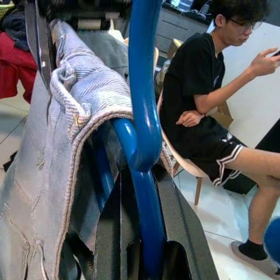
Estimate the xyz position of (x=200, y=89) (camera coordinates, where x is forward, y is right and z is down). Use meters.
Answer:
(1.031, 0.257, -0.217)

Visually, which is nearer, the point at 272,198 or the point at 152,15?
the point at 152,15

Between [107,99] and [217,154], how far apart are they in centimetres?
99.9

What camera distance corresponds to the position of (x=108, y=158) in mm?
104

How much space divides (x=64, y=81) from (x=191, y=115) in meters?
0.984

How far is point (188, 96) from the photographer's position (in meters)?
1.042

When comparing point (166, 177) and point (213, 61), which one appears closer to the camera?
point (166, 177)

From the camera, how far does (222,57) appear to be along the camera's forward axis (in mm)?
1147

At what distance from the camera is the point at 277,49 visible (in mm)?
951

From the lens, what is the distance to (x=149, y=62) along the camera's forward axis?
0.212ft

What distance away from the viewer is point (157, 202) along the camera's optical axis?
68 millimetres

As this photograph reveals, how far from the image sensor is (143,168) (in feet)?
0.216

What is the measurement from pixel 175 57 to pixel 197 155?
0.450m

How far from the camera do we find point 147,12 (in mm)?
61

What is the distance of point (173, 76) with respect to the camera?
3.522ft

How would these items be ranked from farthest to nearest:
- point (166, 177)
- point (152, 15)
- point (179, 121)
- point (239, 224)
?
point (239, 224), point (179, 121), point (166, 177), point (152, 15)

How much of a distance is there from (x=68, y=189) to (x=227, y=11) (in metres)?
1.119

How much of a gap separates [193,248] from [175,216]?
0.39 inches

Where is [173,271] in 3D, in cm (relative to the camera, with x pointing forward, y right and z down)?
(6.8, 0.9, 3.7)

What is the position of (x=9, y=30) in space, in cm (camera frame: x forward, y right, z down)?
(71.7, -41.8, -35.1)

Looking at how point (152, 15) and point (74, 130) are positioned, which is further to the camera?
point (74, 130)

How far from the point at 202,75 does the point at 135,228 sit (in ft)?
3.434

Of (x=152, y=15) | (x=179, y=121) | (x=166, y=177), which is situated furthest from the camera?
(x=179, y=121)
